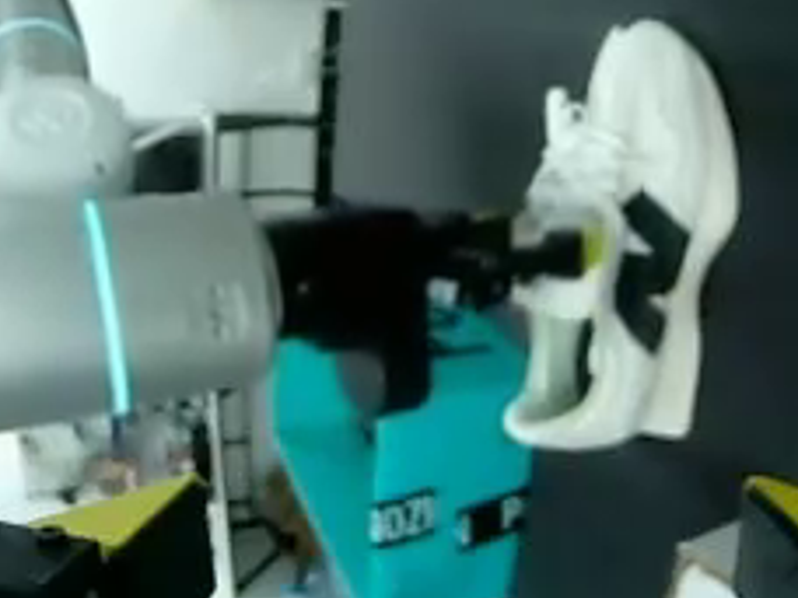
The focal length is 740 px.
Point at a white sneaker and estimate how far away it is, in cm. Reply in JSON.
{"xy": [642, 166], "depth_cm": 44.1}
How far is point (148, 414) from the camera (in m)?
3.17
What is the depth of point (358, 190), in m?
1.08
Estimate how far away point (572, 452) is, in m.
0.62
